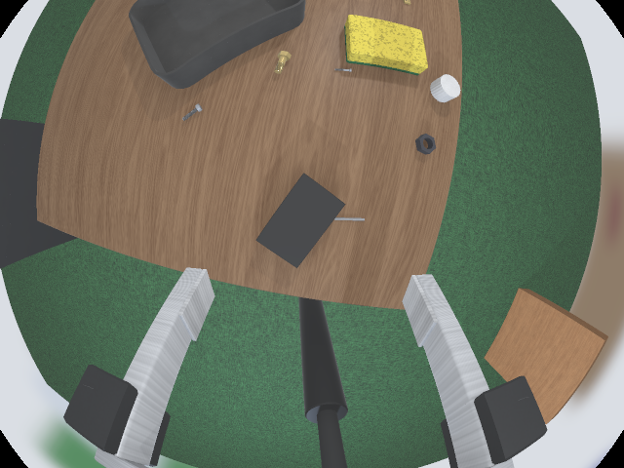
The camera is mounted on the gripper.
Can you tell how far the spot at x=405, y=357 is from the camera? 151 cm.
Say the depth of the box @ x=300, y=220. 26 cm.
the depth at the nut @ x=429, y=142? 28 cm.
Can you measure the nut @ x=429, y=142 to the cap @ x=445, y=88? 9 cm.
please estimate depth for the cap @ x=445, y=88 24 cm.
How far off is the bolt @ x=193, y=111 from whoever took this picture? 25 cm.
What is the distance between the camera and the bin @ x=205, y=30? 22 cm.
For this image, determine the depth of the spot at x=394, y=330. 143 cm.
